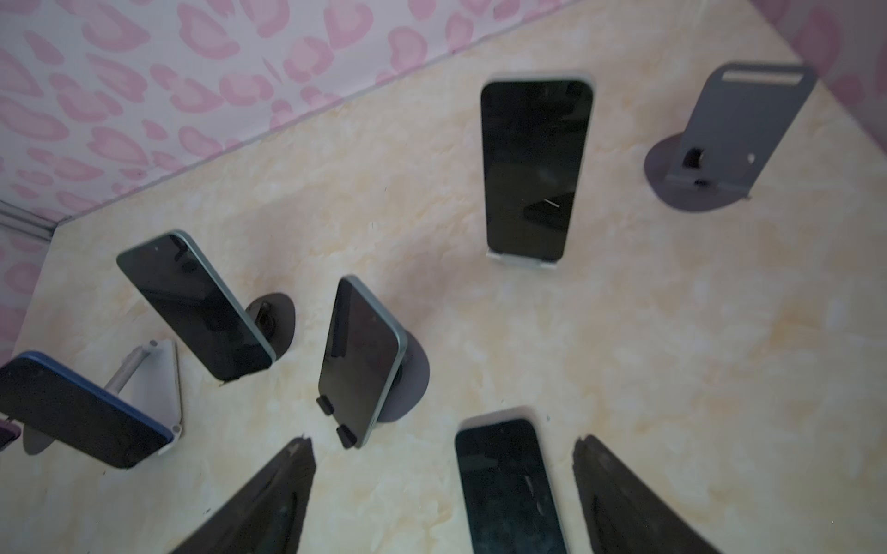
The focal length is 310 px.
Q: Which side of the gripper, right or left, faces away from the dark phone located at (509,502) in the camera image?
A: Left.
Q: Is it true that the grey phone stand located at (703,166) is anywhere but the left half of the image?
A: Yes.
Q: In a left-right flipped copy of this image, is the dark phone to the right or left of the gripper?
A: Left.
